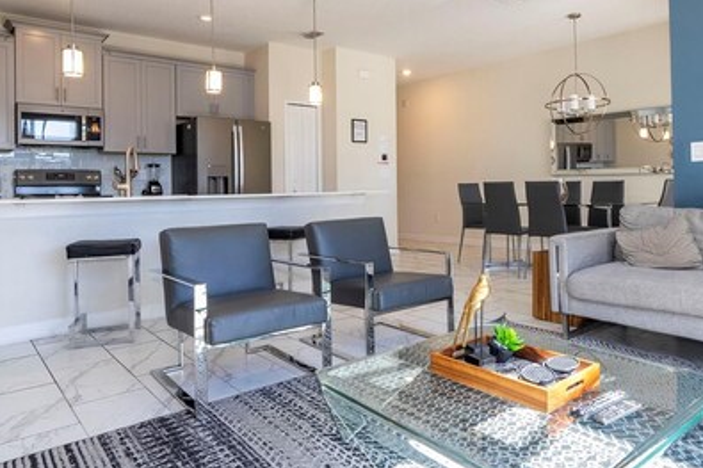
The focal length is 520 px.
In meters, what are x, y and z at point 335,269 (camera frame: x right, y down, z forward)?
(-0.08, 0.21, 3.27)

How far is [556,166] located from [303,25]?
12.6 feet

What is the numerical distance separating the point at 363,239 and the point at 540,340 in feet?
4.99

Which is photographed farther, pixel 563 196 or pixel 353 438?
pixel 563 196

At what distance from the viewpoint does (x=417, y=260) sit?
6.85m

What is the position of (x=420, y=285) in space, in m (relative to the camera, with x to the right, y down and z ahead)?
(0.41, 0.29, 3.07)

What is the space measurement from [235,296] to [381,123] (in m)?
4.93

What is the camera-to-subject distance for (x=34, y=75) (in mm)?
5386

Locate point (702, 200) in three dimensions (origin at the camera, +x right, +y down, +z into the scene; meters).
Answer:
(2.32, -0.22, 3.27)

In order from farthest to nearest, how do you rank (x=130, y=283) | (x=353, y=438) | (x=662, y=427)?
(x=130, y=283) > (x=353, y=438) > (x=662, y=427)

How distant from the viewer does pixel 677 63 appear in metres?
3.31

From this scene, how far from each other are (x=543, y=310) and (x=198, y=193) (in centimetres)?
400

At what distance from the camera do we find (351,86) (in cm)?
698

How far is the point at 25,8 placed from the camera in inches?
208

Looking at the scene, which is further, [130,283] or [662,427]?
[130,283]

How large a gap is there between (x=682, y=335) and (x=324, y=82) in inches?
216

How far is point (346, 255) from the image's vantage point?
336cm

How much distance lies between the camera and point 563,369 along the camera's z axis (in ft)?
5.54

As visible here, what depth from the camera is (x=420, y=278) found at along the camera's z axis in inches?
123

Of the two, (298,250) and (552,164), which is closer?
(298,250)

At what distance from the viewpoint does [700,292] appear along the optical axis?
2.54 metres

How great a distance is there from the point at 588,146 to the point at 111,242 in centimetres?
570

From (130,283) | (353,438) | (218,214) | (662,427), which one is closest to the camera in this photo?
(662,427)
